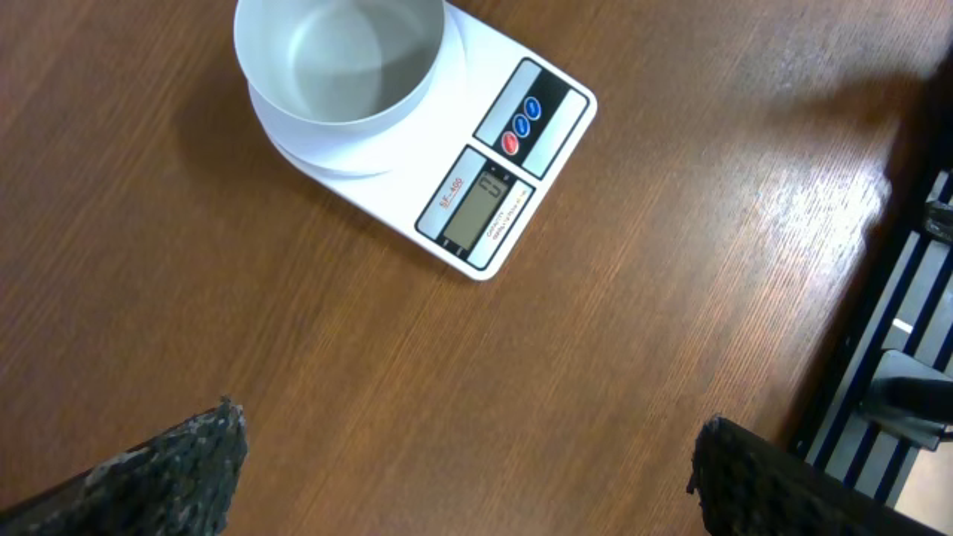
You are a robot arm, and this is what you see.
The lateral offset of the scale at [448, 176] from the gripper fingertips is 1.9 centimeters to the left.
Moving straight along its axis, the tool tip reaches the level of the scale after 24.6 centimeters.
